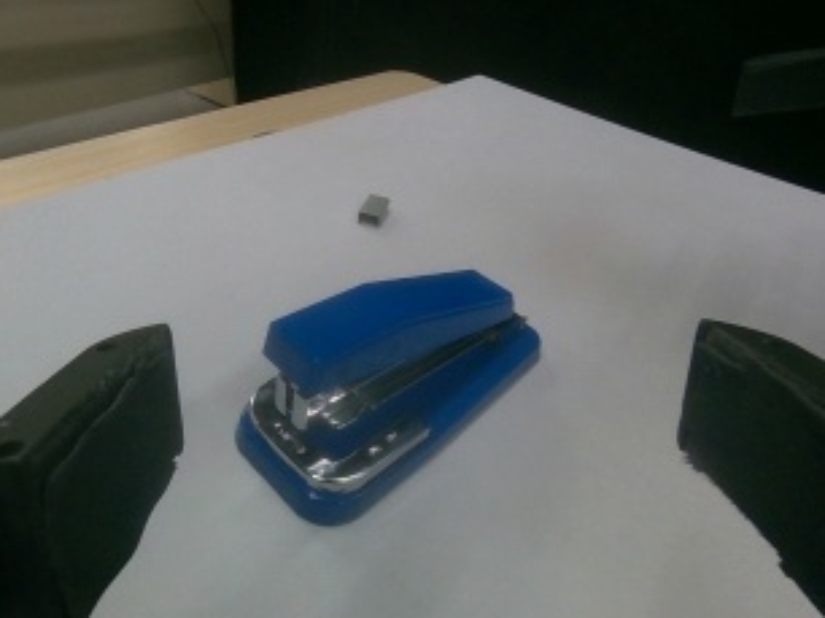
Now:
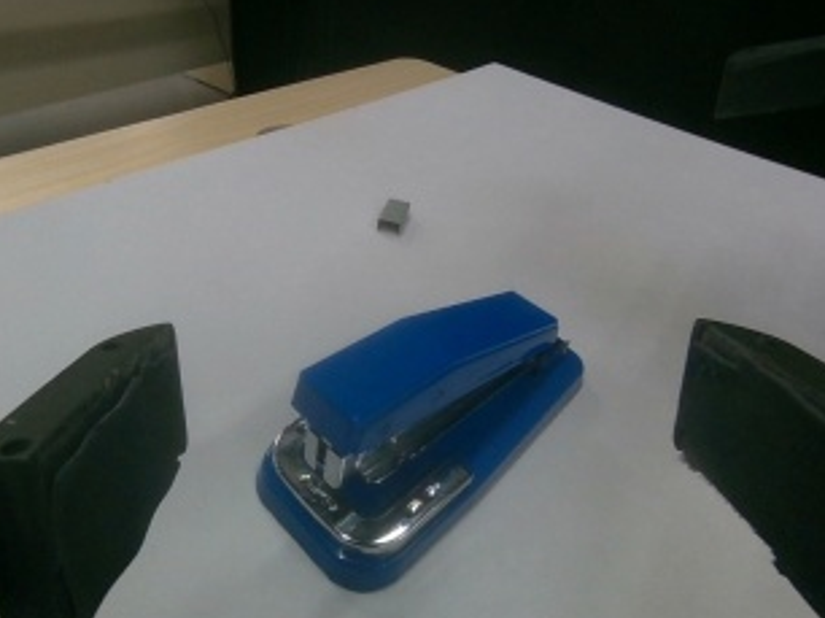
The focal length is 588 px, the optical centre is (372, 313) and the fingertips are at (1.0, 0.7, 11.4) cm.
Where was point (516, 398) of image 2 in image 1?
[474, 364]
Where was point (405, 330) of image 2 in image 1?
[366, 292]
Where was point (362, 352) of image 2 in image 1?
[326, 307]
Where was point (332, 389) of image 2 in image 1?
[297, 336]
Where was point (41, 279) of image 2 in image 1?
[44, 264]
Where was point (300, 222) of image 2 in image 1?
[287, 216]
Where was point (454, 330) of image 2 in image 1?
[411, 295]
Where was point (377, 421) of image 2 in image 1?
[335, 364]
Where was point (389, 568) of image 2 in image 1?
[351, 504]
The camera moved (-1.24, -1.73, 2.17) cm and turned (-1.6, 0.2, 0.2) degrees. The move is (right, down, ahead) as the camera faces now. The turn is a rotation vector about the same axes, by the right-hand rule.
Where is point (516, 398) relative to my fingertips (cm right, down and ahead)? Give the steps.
Same point in image 1: (474, 364)
Lens distortion: small
Corrected for the turn = (474, 364) rotated by (1.6, -0.2, -0.2) degrees = (472, 347)
Disparity in y = 347 − 398 = -51 px
Pixels from centre = 347 − 313 = 34 px
Depth = (focal length × move down − pixels from centre × move ahead) / disparity = (588 × (-1.73) − 34 × 2.17) / (-51) = (-1017.24 − 73.78) / (-51) = -1091.02 / (-51) = 21.4 cm
Right of the camera = (x − centre x) × depth / focal length = (516 − 372) × 21.4 / 588 = 5.2 cm
Down from the camera = (y − centre y) × depth / focal length = (398 − 313) × 21.4 / 588 = 3.1 cm
From the fingertips = (right, down, depth) − fingertips = (5.2, 3.1, 21.4) − (1.0, 0.7, 11.4) = (4.2, 2.4, 10.0) cm
Between the fingers? no
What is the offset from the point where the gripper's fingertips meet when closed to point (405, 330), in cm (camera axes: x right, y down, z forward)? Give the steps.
Same point in image 1: (366, 292)
Lens distortion: small
Corrected for the turn = (366, 292) rotated by (1.6, -0.2, -0.2) degrees = (364, 276)
Disparity in y = 276 − 330 = -54 px
Pixels from centre = 276 − 313 = -37 px
Depth = (focal length × move down − pixels from centre × move ahead) / disparity = (588 × (-1.73) − (-37) × 2.17) / (-54) = (-1017.24 − (-80.29)) / (-54) = -936.95 / (-54) = 17.4 cm
Right of the camera = (x − centre x) × depth / focal length = (405 − 372) × 17.4 / 588 = 1.0 cm
Down from the camera = (y − centre y) × depth / focal length = (330 − 313) × 17.4 / 588 = 0.5 cm
From the fingertips = (right, down, depth) − fingertips = (1.0, 0.5, 17.4) − (1.0, 0.7, 11.4) = (0.0, -0.2, 6.0) cm
Between the fingers? no
